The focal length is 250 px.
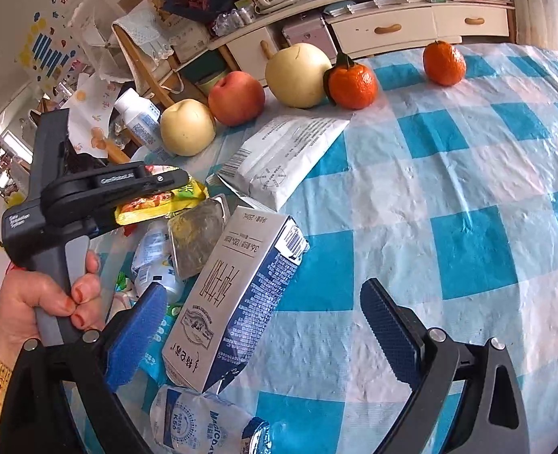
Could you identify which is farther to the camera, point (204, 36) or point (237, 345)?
point (204, 36)

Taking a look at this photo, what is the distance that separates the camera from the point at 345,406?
11.1 centimetres

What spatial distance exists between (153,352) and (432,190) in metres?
0.247

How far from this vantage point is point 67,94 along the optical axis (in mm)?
851

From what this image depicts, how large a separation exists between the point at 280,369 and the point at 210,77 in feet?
5.162

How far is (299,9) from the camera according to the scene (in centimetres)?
85.3

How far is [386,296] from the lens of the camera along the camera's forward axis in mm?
93

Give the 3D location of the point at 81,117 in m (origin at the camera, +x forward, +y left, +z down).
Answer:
(0.936, 1.086, -0.596)

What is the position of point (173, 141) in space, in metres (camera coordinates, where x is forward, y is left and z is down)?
(0.297, 0.141, -0.115)

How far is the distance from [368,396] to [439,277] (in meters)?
0.081

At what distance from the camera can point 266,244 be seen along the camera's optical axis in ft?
0.474

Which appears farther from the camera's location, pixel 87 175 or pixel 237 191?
pixel 237 191

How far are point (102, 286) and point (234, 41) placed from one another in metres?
1.288

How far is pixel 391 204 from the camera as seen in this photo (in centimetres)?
16.5

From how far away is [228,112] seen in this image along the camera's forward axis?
0.949 feet

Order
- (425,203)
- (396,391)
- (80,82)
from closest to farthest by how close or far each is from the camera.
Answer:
1. (396,391)
2. (425,203)
3. (80,82)

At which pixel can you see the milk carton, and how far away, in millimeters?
[234, 298], 139 millimeters

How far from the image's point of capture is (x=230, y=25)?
92.4 centimetres
